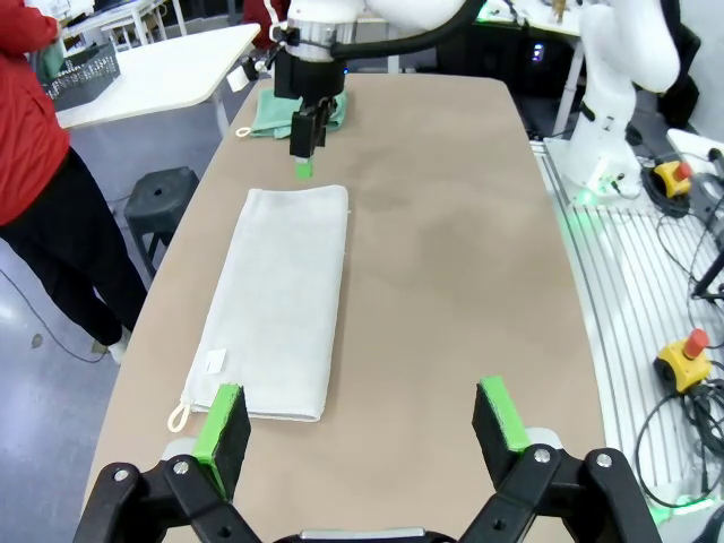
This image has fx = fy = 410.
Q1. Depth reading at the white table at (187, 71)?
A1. 103.5 cm

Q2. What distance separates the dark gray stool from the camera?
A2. 138.3 cm

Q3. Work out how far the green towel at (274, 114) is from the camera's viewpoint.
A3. 77.8 cm

